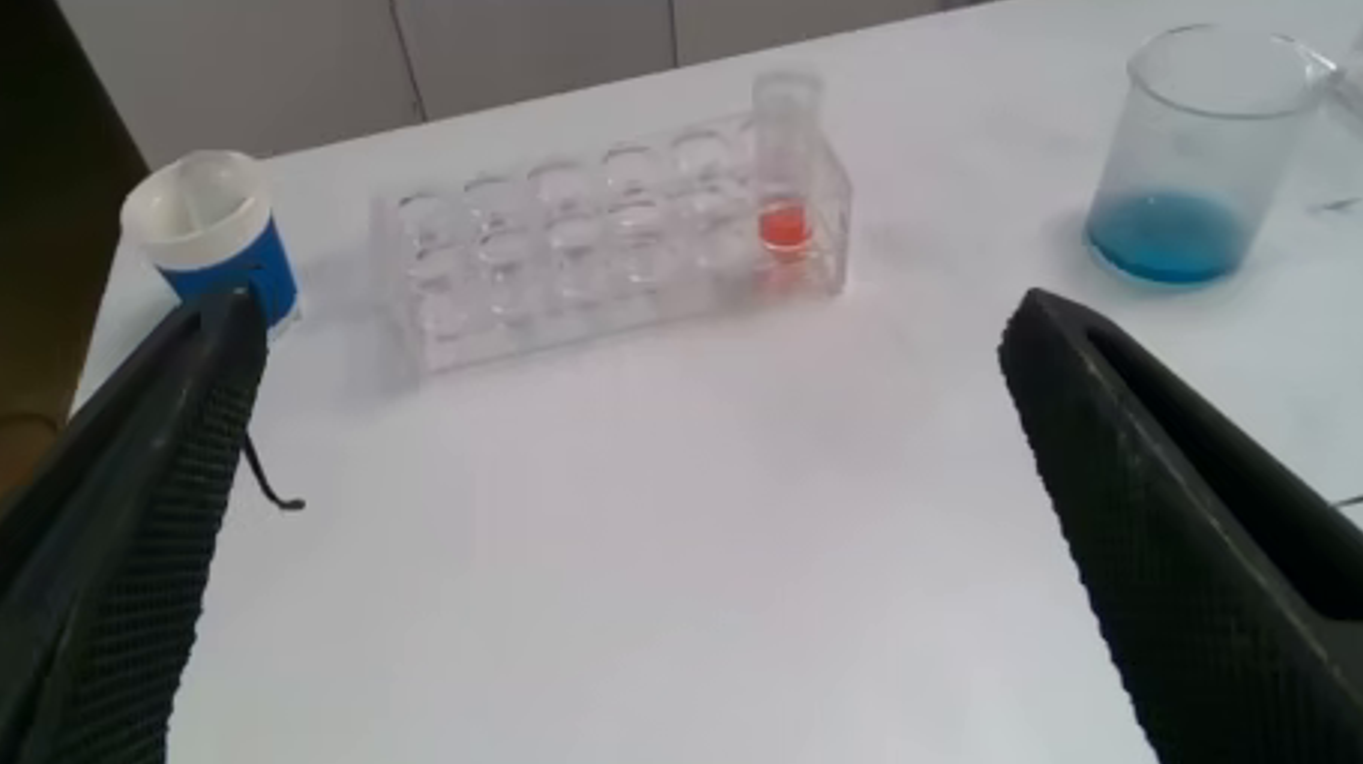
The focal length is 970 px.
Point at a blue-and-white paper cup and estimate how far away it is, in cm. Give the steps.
Pixel: (196, 214)
Endpoints: (154, 262), (276, 229)
Apparent size = sqrt((276 - 154)^2 + (262 - 229)^2) = 126 px
Actual size: about 6.4 cm
Distance from the camera = focal length * actual size / apparent size = 970 * 6.4 / 126 = 49.3 cm
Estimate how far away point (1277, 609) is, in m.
0.07
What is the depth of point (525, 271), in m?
0.48
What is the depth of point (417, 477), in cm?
47.3
